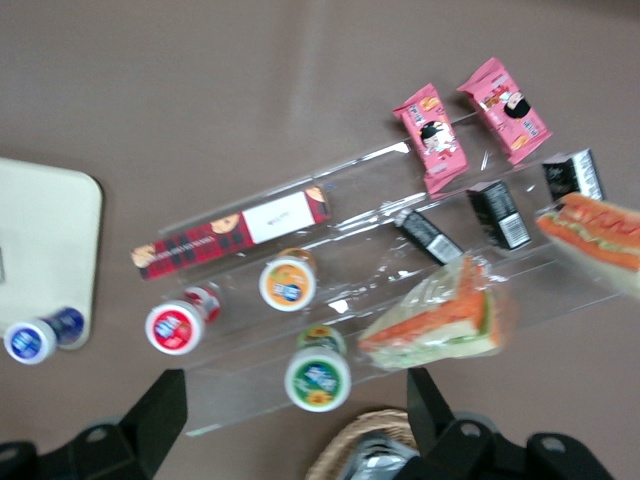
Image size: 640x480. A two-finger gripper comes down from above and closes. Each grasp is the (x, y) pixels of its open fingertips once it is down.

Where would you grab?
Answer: [[402, 156], [456, 125]]

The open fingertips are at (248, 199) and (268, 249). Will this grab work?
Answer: No

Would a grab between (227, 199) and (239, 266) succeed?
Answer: Yes

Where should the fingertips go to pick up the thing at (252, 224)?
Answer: [[226, 208], [244, 256]]

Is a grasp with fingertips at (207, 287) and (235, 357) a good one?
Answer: No

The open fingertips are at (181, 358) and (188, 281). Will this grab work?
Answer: Yes

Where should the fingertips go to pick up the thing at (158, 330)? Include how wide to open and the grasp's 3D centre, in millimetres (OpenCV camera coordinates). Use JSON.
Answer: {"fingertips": [[160, 293], [207, 347]], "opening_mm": 79, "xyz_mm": [-157, 90, 430]}

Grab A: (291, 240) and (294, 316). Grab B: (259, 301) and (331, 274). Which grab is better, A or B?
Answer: B

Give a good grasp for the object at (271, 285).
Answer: [[254, 281], [327, 282]]

